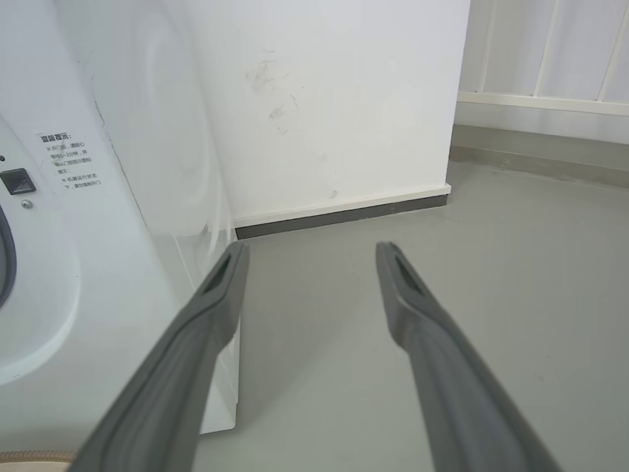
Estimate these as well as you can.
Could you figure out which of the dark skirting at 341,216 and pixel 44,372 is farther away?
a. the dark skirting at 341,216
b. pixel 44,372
a
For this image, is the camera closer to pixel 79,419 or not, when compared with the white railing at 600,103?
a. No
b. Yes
b
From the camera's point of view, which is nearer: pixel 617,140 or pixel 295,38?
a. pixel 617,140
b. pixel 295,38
b
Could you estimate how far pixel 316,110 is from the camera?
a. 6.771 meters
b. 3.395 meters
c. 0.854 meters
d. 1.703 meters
c
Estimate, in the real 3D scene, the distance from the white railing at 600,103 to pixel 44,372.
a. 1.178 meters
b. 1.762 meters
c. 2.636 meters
b
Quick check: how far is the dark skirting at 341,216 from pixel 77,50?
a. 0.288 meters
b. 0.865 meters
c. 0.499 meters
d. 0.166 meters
b
